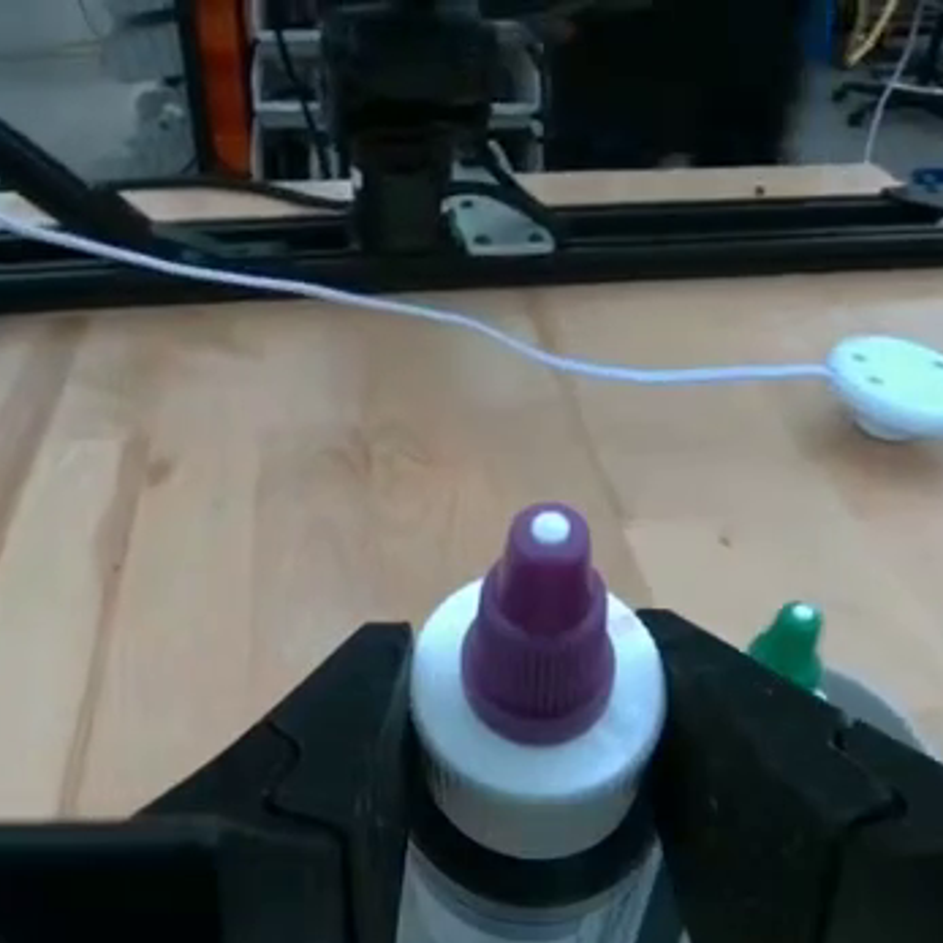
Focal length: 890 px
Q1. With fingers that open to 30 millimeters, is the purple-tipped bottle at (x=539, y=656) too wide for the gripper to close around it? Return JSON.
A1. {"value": false}

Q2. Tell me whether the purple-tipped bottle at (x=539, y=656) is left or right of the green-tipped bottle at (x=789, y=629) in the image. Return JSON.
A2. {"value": "left"}

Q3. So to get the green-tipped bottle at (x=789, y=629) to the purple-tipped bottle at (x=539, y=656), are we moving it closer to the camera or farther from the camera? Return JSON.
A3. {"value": "closer"}

